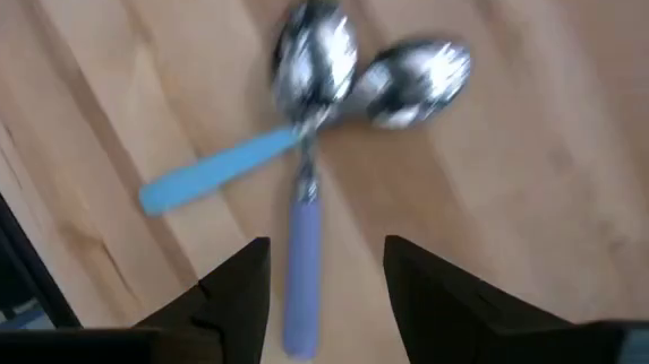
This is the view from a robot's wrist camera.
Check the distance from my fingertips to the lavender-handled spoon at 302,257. 6 cm
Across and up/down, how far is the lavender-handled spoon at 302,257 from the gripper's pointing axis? left by 1 cm / down by 3 cm
